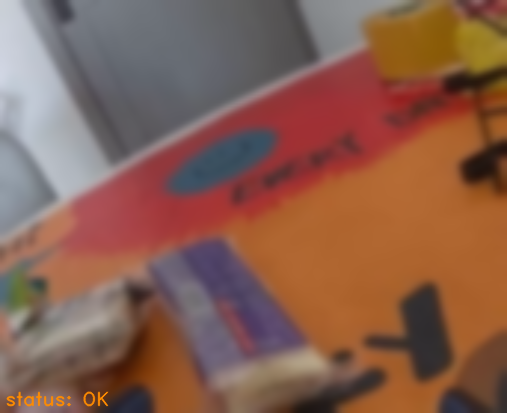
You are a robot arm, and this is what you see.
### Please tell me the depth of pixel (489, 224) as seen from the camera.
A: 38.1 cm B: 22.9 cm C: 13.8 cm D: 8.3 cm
B

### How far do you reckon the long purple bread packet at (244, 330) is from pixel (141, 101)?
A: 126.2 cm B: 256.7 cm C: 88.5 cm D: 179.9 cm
D

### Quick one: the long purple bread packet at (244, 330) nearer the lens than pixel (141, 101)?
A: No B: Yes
B

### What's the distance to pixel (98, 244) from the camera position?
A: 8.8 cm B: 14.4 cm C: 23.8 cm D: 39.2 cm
D

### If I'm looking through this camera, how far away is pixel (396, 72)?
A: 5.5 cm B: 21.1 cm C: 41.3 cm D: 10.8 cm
C

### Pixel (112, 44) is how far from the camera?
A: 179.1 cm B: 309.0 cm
A

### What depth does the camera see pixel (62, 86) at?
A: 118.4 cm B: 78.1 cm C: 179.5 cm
C

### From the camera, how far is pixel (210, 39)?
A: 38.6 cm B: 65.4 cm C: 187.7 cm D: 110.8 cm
C

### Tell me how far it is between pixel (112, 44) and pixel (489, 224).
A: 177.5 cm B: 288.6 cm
A

